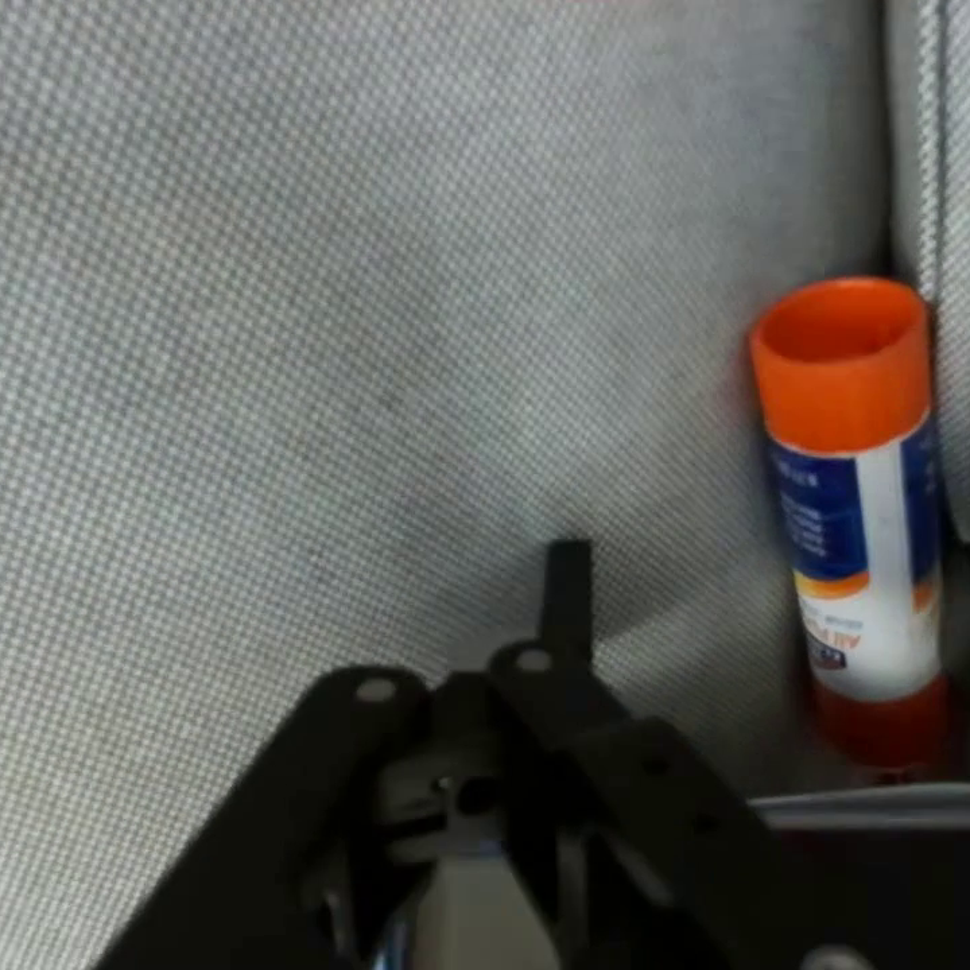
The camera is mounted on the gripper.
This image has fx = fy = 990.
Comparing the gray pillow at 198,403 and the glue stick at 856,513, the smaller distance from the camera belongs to the gray pillow.
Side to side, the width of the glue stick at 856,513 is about 3 cm.
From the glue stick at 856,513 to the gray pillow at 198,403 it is 10 cm.
